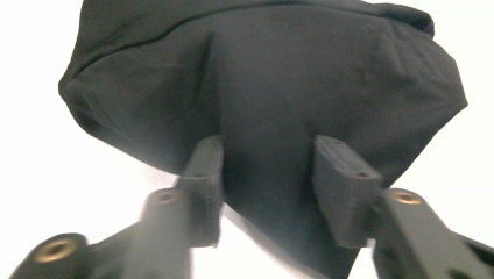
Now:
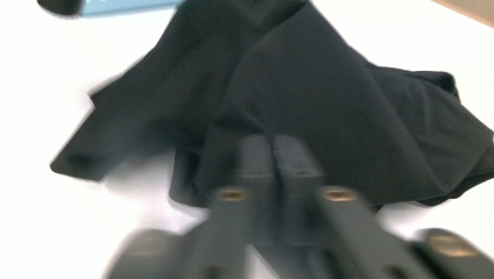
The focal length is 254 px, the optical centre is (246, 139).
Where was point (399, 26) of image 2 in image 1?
out of view
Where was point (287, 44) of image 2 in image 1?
out of view
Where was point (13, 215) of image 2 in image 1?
out of view
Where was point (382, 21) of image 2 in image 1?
out of view
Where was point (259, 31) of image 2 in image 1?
out of view
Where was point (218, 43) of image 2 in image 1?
out of view
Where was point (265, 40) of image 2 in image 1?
out of view
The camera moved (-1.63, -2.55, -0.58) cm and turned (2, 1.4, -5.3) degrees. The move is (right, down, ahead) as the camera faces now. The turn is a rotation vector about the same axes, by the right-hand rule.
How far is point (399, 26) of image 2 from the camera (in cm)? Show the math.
Match in image 1: out of view, so can't triangulate
Depth by eye ≈ 29.2 cm
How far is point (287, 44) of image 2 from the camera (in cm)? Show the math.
Match in image 1: out of view, so can't triangulate
Depth by eye ≈ 14.0 cm
